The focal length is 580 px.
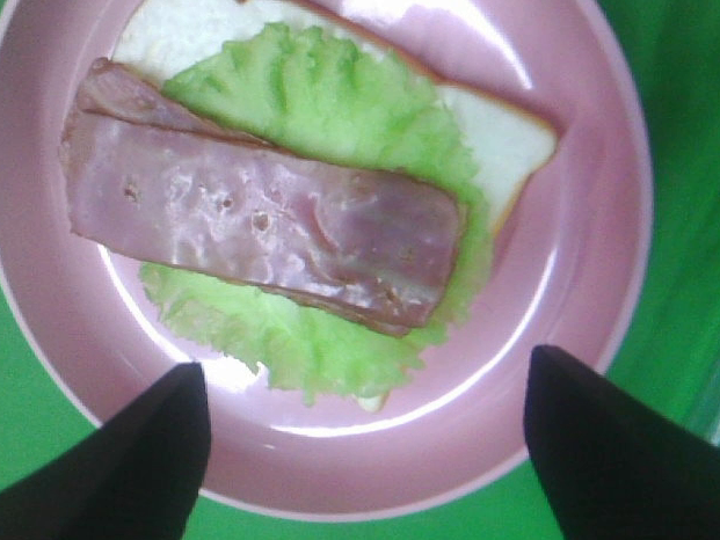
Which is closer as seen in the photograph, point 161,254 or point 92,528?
point 92,528

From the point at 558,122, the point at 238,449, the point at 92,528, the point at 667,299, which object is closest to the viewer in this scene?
the point at 92,528

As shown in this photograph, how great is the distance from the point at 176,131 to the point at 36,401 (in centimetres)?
15.6

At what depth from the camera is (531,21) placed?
0.160m

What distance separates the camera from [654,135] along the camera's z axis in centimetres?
17.9

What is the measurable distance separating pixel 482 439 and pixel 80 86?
0.569ft

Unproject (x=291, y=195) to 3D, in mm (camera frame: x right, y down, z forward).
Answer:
(-20, -22, 172)

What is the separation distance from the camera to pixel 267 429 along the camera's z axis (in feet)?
0.739

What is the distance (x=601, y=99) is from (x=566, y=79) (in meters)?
0.013

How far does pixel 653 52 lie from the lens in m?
0.172

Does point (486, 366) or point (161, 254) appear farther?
point (486, 366)

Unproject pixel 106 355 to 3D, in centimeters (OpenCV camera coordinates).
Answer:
(-9.5, 3.2, 22.0)

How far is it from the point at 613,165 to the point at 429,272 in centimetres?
5.9

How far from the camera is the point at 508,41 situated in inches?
6.63

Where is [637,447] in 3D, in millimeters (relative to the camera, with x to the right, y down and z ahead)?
(38, 24, 82)

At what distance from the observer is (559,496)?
107 mm

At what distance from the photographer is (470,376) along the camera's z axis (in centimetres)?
20.7

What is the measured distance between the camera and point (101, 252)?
215 millimetres

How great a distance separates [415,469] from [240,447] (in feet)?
0.217

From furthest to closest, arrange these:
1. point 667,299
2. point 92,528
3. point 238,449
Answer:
1. point 238,449
2. point 667,299
3. point 92,528

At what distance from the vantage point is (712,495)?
0.069 m

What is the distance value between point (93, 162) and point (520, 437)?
0.161m

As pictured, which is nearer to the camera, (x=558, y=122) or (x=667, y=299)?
(x=558, y=122)
